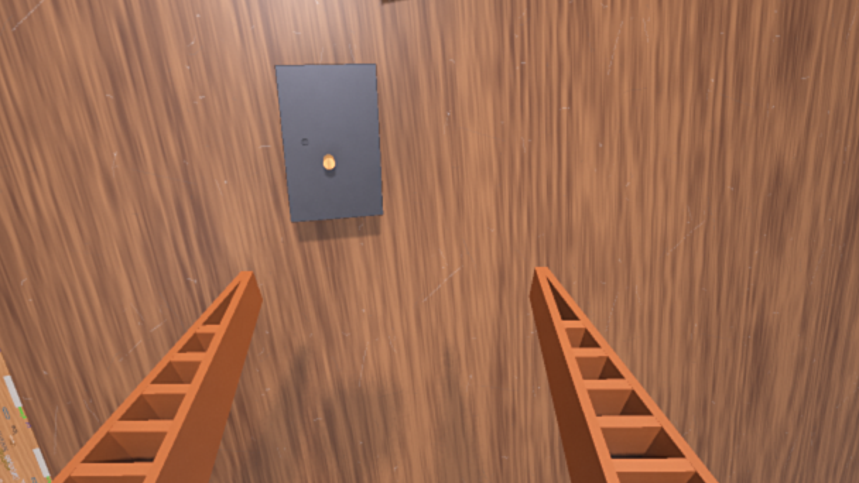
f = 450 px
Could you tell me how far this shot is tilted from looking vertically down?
23°
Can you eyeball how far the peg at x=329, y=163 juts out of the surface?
2 cm
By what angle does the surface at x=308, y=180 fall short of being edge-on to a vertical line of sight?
90°
